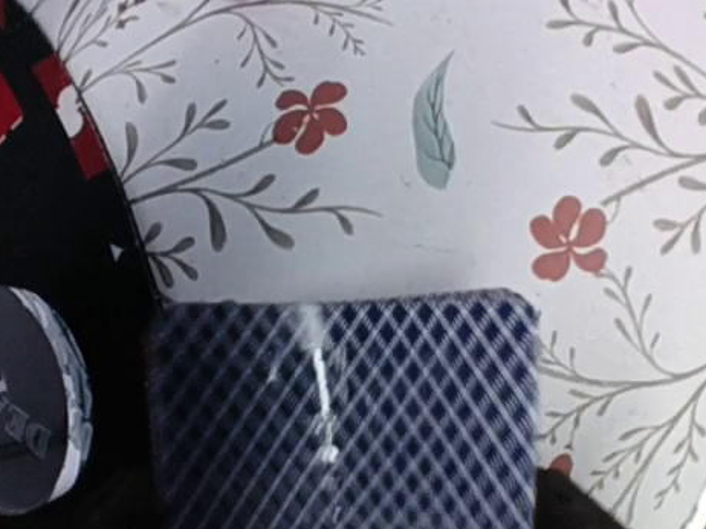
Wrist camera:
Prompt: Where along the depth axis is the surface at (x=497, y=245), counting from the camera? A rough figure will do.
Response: 11 cm.

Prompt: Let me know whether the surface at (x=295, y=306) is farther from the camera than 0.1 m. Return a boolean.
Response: False

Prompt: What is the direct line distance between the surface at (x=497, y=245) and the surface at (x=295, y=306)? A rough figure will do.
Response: 5 cm.

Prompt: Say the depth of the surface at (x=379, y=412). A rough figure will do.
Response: 8 cm.

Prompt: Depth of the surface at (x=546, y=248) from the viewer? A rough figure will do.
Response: 10 cm.

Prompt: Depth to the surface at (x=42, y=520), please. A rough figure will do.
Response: 11 cm.

